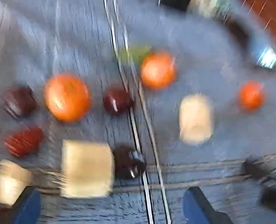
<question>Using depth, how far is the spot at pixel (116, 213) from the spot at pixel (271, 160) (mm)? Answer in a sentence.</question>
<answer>A string stretched from the spot at pixel (116, 213) to the spot at pixel (271, 160) would measure 193 mm.</answer>
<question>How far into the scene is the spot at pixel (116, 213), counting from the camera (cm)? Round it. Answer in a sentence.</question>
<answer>The spot at pixel (116, 213) has a depth from the camera of 15 cm.</answer>
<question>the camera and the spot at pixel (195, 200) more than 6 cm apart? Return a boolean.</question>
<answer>true</answer>
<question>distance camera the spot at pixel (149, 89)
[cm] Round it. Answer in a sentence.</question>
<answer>The distance from the camera to the spot at pixel (149, 89) is 24 cm.</answer>
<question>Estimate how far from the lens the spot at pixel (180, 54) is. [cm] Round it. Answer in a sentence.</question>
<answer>The camera sees the spot at pixel (180, 54) at a depth of 31 cm.</answer>
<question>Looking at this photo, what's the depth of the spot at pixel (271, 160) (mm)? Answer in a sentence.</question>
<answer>In camera coordinates, the spot at pixel (271, 160) has a depth of 238 mm.</answer>
